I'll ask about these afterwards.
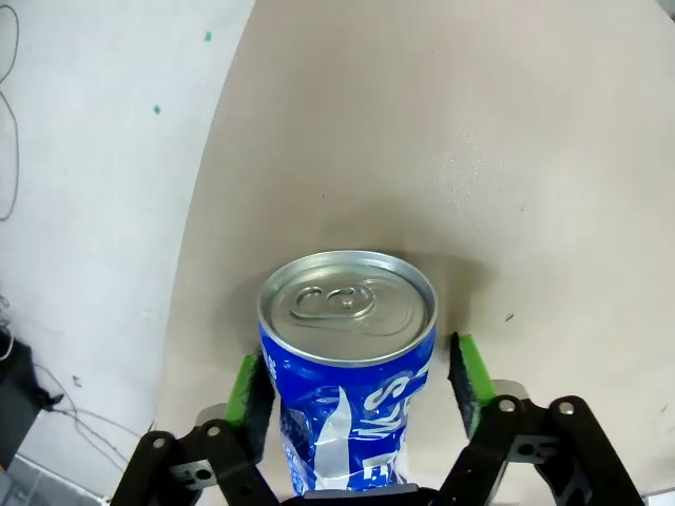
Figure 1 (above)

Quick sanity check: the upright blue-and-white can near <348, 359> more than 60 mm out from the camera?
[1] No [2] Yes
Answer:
[2]
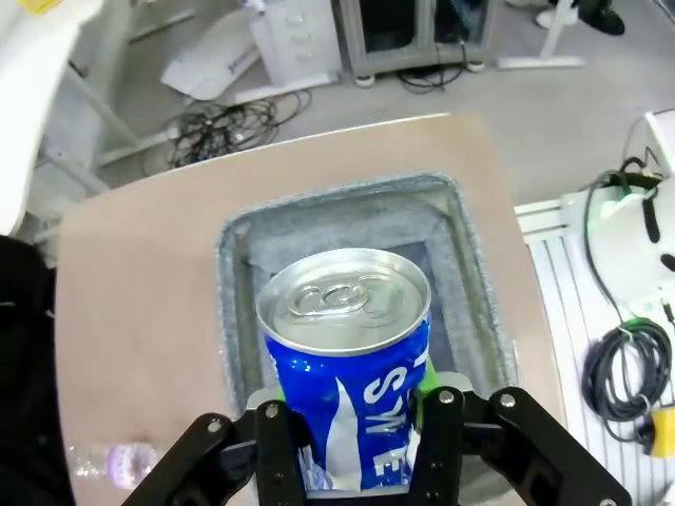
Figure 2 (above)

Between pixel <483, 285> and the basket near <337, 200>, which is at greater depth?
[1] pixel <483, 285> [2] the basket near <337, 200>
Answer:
[2]
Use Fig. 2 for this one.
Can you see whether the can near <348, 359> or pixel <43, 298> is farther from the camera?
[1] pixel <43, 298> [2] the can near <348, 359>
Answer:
[1]
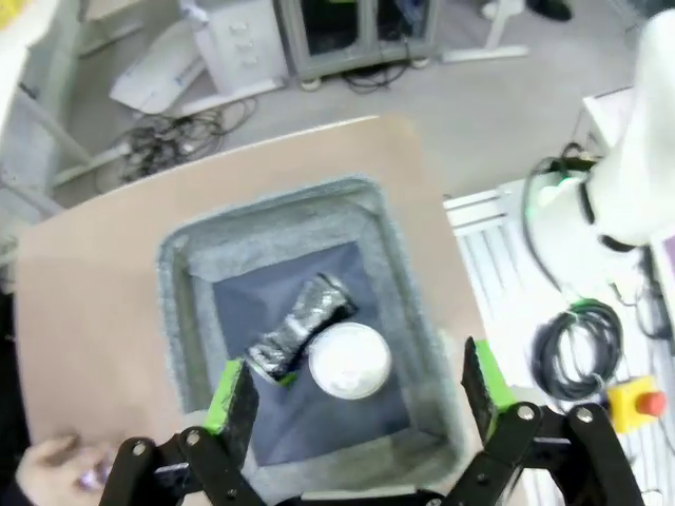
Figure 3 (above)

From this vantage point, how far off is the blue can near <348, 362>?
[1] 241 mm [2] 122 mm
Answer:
[1]
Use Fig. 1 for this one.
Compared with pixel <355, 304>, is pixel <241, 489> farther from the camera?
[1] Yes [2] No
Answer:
[2]
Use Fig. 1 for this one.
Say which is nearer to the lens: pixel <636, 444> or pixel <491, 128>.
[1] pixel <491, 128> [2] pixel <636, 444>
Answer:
[1]
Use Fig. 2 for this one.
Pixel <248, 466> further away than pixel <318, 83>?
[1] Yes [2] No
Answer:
[2]
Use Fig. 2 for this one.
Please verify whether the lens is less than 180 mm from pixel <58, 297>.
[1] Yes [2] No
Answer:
[2]
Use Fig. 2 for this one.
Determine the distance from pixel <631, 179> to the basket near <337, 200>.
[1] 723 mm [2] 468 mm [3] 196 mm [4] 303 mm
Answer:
[2]
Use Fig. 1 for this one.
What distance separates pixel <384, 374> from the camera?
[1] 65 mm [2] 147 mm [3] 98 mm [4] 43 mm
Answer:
[3]
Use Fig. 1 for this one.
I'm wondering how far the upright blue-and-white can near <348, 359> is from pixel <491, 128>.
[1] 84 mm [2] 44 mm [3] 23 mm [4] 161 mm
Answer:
[1]
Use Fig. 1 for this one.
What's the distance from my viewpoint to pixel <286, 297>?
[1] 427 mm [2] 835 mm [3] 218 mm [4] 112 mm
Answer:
[4]
